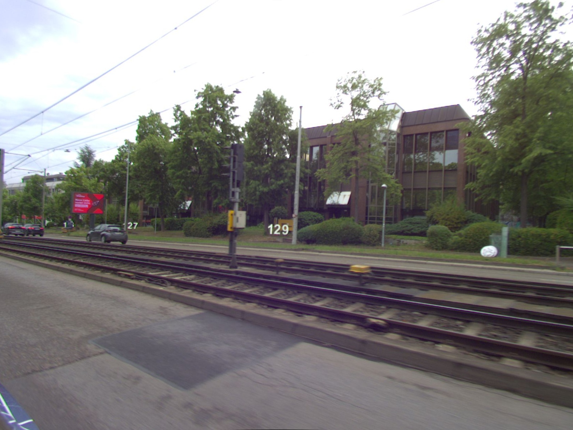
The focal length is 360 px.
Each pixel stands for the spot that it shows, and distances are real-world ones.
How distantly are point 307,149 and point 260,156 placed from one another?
174 inches

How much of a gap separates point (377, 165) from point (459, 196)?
310 inches

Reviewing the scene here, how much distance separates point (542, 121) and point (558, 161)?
333 centimetres

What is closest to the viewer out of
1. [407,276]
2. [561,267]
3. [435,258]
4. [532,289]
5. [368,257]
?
[532,289]

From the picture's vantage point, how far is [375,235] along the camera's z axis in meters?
24.4

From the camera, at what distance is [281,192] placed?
3173 centimetres

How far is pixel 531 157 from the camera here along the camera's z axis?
62.6 ft

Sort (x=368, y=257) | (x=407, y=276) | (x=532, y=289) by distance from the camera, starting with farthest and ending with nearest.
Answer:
(x=368, y=257), (x=407, y=276), (x=532, y=289)

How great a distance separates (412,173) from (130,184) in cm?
3570

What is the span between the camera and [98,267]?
1095 centimetres

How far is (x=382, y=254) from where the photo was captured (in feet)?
61.3

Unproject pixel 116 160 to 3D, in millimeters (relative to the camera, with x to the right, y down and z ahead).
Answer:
(-23784, -7408, 49346)

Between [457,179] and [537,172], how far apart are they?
863cm

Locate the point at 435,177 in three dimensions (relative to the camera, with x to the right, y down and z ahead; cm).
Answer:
(1254, -305, 3034)

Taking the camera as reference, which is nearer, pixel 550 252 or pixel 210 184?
pixel 550 252

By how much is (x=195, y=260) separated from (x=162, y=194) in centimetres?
3175

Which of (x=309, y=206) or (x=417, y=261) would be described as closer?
(x=417, y=261)

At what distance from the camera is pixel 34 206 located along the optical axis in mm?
62818

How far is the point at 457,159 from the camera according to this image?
1156 inches

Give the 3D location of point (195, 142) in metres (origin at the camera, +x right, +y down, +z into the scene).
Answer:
(-8.50, -6.63, 33.19)

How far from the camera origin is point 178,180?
36282mm

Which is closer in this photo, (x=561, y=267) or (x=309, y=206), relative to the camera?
(x=561, y=267)

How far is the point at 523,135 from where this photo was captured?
2071 cm
